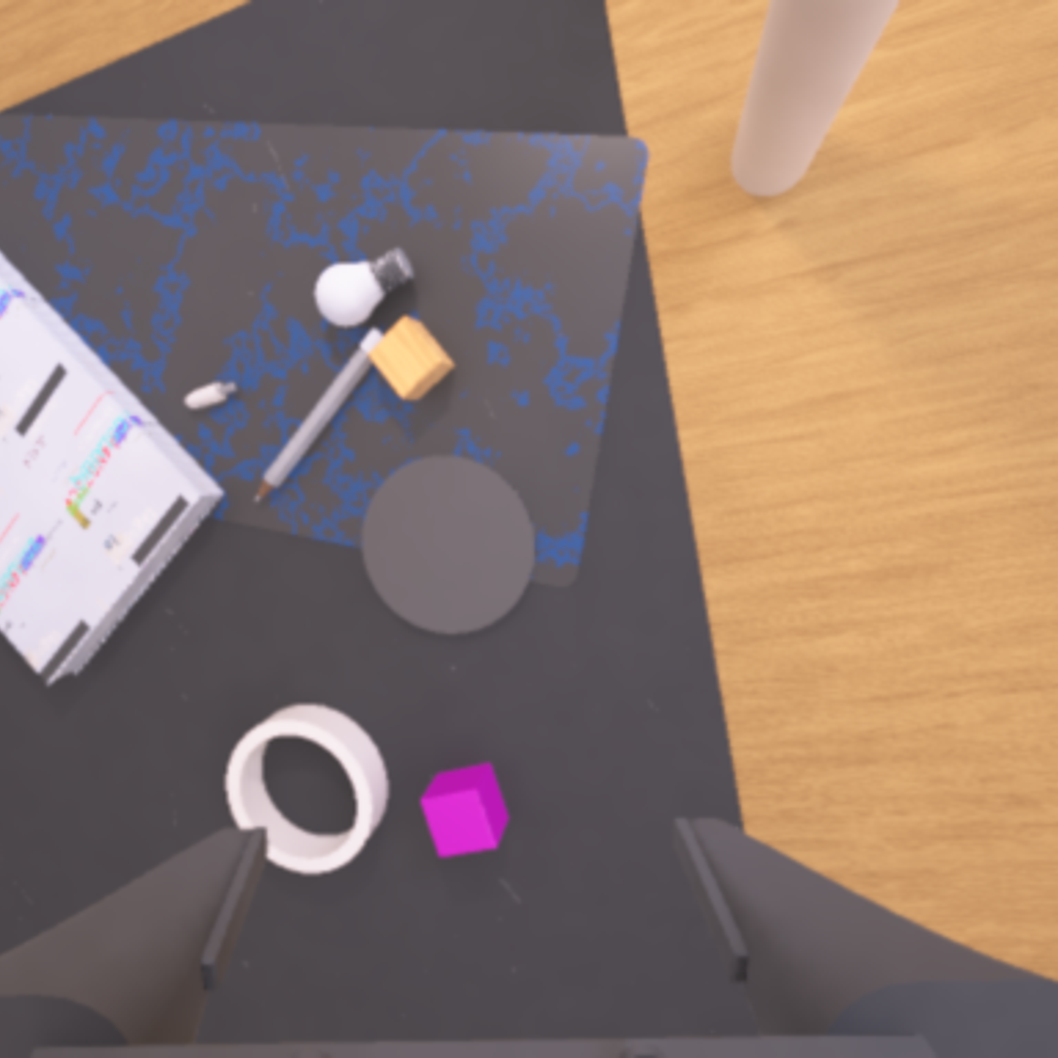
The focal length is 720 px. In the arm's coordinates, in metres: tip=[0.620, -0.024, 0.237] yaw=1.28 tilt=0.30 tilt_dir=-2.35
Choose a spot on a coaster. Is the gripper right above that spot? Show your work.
Coaster: at (447, 544)
Spot straight below the gripper: (596, 568)
Offset right in the picture ≈ -0.079 m
Offset up in the picture ≈ 0.012 m
Picture right, in the arm's axes = (cos(yaw), sin(yaw)) = (cos(1.28), sin(1.28)) = (0.287, 0.958)
Picture up, in the arm's axes = (-sin(yaw), cos(yaw)) = (-0.958, 0.287)
Move = offset right × picture right + offset up × picture up = -0.079 × (0.287, 0.958) + 0.012 × (-0.958, 0.287) = (-0.034, -0.072) m
New position = tip + move = (0.620, -0.024) + (-0.034, -0.072) = (0.586, -0.096) m
Length of the move = √((-0.034)² + (-0.072)²) = 0.080 m
Lined up (within 0.02 m)? 0.080 ≥ 0.02, so no
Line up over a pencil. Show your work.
Pencil: at (320, 414)
Spot straight below the gripper: (596, 568)
Offset right in the picture ≈ -0.147 m
Offset up in the picture ≈ 0.083 m
Picture right, in the arm's axes = (cos(yaw), sin(yaw)) = (cos(1.28), sin(1.28)) = (0.287, 0.958)
Picture up, in the arm's axes = (-sin(yaw), cos(yaw)) = (-0.958, 0.287)
Move = offset right × picture right + offset up × picture up = -0.147 × (0.287, 0.958) + 0.083 × (-0.958, 0.287) = (-0.122, -0.117) m
New position = tip + move = (0.620, -0.024) + (-0.122, -0.117) = (0.498, -0.141) m
Length of the move = √((-0.122)² + (-0.117)²) = 0.169 m
Lined up already (within 0.02 m)? 0.169 ≥ 0.02, so no
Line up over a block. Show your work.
Block: at (464, 811)
Spot straight below the gripper: (596, 568)
Offset right in the picture ≈ -0.066 m
Offset up in the picture ≈ -0.125 m
Picture right, in the arm's axes = (cos(yaw), sin(yaw)) = (cos(1.28), sin(1.28)) = (0.287, 0.958)
Picture up, in the arm's axes = (-sin(yaw), cos(yaw)) = (-0.958, 0.287)
Move = offset right × picture right + offset up × picture up = -0.066 × (0.287, 0.958) + (-0.125) × (-0.958, 0.287) = (0.101, -0.099) m
New position = tip + move = (0.620, -0.024) + (0.101, -0.099) = (0.721, -0.123) m
Length of the move = √(0.101² + (-0.099)²) = 0.141 m
Lined up already (within 0.02 m)? 0.141 ≥ 0.02, so no
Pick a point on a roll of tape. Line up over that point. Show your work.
Roll of tape: at (263, 808)
Spot straight below the gripper: (596, 568)
Offset right in the picture ≈ -0.201 m
Offset up in the picture ≈ -0.153 m
Picture right, in the arm's axes = (cos(yaw), sin(yaw)) = (cos(1.28), sin(1.28)) = (0.287, 0.958)
Picture up, in the arm's axes = (-sin(yaw), cos(yaw)) = (-0.958, 0.287)
Move = offset right × picture right + offset up × picture up = -0.201 × (0.287, 0.958) + (-0.153) × (-0.958, 0.287) = (0.089, -0.236) m
New position = tip + move = (0.620, -0.024) + (0.089, -0.236) = (0.709, -0.260) m
Length of the move = √(0.089² + (-0.236)²) = 0.252 m
Lined up already (within 0.02 m)? 0.252 ≥ 0.02, so no
